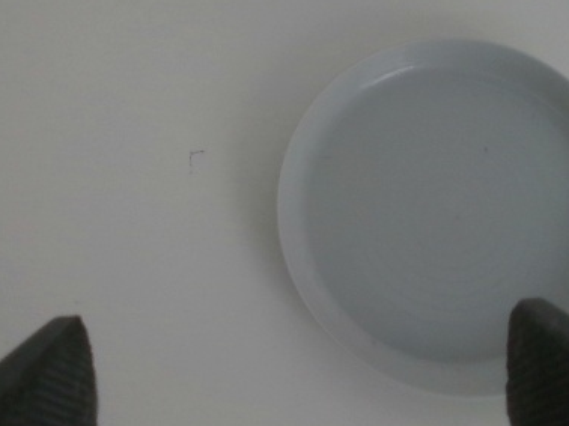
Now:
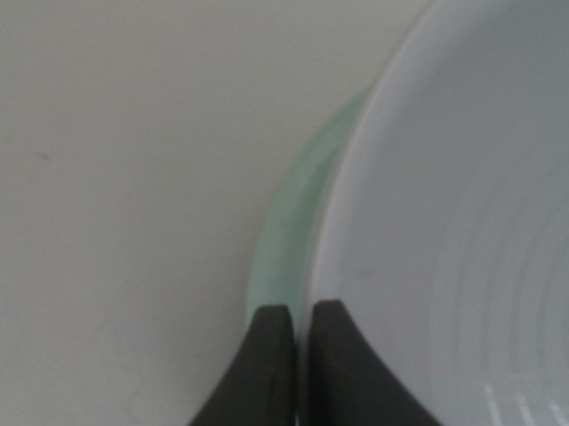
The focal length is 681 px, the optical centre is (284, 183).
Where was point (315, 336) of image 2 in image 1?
on the gripper
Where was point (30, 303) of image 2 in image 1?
out of view
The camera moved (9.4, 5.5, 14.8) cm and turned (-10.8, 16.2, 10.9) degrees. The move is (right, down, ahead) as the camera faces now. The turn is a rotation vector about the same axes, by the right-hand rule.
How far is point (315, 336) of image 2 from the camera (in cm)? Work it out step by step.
In image 1: it moves with the camera, so can't triangulate
Depth by eye ≈ 10.3 cm
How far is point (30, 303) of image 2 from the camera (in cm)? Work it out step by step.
In image 1: out of view, so can't triangulate
Depth by eye ≈ 21.9 cm
